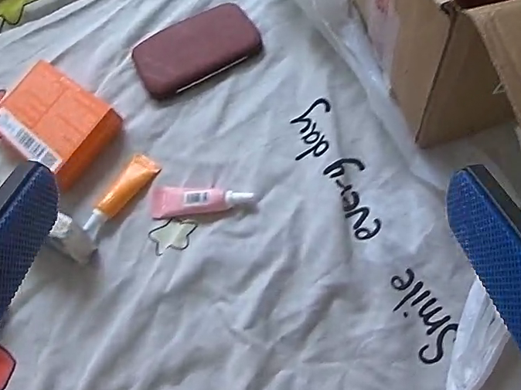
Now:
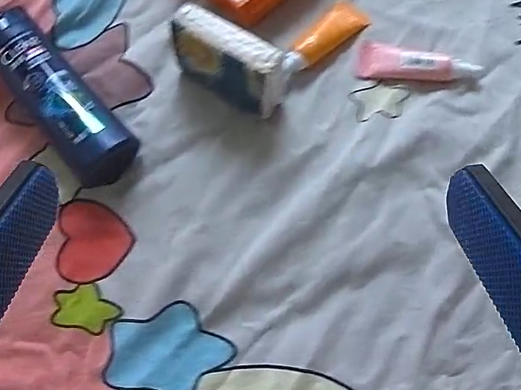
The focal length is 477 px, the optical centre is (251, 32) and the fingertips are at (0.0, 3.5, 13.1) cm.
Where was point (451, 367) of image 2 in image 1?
out of view
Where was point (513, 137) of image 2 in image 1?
[292, 248]
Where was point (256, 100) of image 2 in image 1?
[68, 254]
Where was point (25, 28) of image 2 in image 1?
out of view
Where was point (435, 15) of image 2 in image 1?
[217, 151]
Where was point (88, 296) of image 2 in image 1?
out of view
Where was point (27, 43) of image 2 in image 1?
out of view
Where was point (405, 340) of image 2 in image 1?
out of view
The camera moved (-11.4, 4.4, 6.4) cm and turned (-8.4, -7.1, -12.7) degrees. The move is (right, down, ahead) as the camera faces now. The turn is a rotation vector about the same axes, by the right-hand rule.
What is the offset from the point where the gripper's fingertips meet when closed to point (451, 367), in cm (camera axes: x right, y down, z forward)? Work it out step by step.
In image 1: out of view, so can't triangulate
Depth by eye ≈ 18.0 cm
Right of the camera ≈ 10.0 cm
Down from the camera ≈ 16.9 cm
From the fingertips = (right, down, depth) - fingertips = (10.0, 16.9, 18.0) - (0.0, 3.5, 13.1) = (10.0, 13.4, 4.9) cm
Between the fingers? no
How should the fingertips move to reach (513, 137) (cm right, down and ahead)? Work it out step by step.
In image 1: (292, 248)
Lens distortion: too large to triangulate
Depth by eye ≈ 23.7 cm
Right of the camera ≈ 14.9 cm
Down from the camera ≈ 6.0 cm
From the fingertips = (right, down, depth) - fingertips = (14.9, 6.0, 23.7) - (0.0, 3.5, 13.1) = (14.9, 2.5, 10.6) cm
Between the fingers? no
